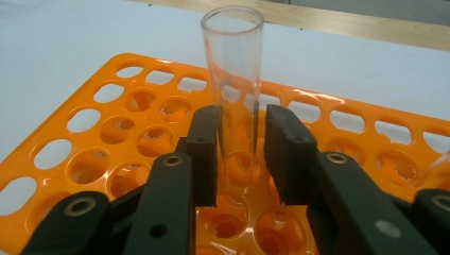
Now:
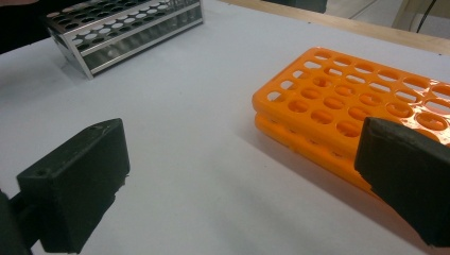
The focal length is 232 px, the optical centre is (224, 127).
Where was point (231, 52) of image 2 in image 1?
[24, 72]
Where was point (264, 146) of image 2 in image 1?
out of view
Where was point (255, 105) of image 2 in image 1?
out of view
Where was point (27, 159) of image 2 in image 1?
out of view
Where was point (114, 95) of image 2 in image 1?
out of view
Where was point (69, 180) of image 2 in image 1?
on the gripper
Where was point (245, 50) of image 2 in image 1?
[49, 64]
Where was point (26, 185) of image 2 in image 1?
on the gripper
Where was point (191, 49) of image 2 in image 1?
out of view
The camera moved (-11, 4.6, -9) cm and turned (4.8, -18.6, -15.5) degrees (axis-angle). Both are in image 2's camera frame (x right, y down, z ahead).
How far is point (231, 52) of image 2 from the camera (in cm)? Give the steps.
Same point in image 1: (24, 72)
Lens distortion: small
With the camera's turn undone = (24, 72) rotated by (-4.8, 18.6, 15.5) degrees = (146, 67)
Disparity in x = 146 - 231 = -85 px
Pixels from centre = 146 - 224 = -78 px
Depth = (focal length × move right - pixels from centre × move ahead) / disparity = (232 × (-11) - (-78) × (-9)) / (-85) = (-2552 - 702) / (-85) = -3254 / (-85) = 38.3 cm
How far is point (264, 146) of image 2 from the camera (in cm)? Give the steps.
Same point in image 1: out of view, so can't triangulate
Estimated depth ≈ 23.7 cm
